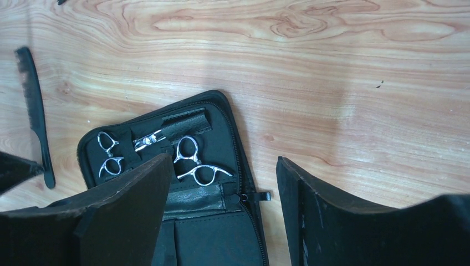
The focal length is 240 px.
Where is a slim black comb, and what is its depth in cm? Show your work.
Location: (31, 88)
Endpoints: (23, 47), (51, 188)
Size in pixels = √((51 − 23)² + (188 − 47)²) = 144 px
Real size ≈ 20.6 cm
Distance = focal length × real size / size in pixels = 240 × 20.6 / 144 = 34.3 cm
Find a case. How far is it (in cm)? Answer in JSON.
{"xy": [211, 235], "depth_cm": 24.7}
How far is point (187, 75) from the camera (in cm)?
24.4
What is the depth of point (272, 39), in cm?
20.8
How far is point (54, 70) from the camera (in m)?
0.313
